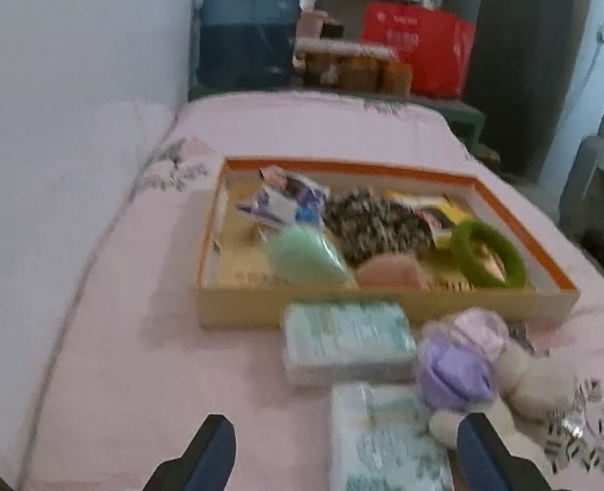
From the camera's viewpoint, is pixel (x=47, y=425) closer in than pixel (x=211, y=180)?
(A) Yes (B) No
A

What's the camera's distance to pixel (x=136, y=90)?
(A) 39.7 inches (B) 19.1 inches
B

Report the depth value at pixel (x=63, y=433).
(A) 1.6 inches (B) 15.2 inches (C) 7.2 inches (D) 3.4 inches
C

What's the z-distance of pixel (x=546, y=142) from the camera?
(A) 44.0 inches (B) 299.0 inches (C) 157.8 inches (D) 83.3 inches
D

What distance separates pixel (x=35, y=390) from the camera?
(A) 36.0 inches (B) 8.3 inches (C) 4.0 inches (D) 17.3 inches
B

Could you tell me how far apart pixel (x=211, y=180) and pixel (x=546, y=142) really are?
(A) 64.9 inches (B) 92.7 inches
B

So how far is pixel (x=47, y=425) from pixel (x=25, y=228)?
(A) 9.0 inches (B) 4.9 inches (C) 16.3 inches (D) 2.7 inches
B

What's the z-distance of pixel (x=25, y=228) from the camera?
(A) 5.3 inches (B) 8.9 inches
B

